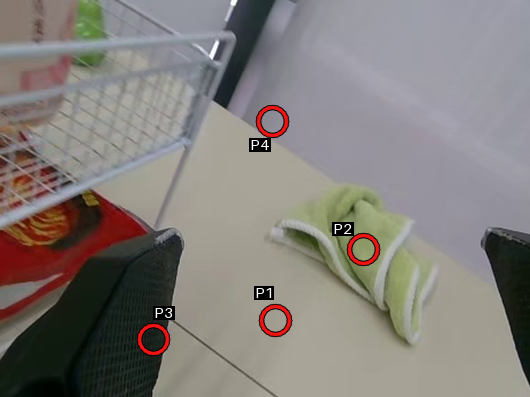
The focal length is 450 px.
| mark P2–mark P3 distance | 381 mm. |
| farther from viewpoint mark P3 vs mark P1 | Mark P1. |
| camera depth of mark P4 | 833 mm. |
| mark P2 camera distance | 445 mm. |
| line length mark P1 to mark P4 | 508 mm. |
